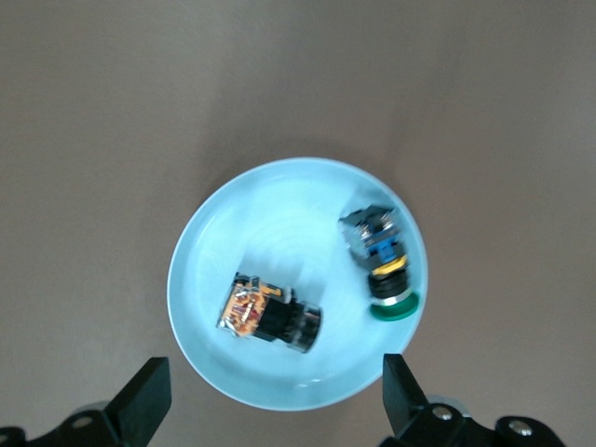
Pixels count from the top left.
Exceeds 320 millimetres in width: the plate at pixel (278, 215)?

no

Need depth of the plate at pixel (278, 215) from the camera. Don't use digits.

two hundred fifty-eight millimetres

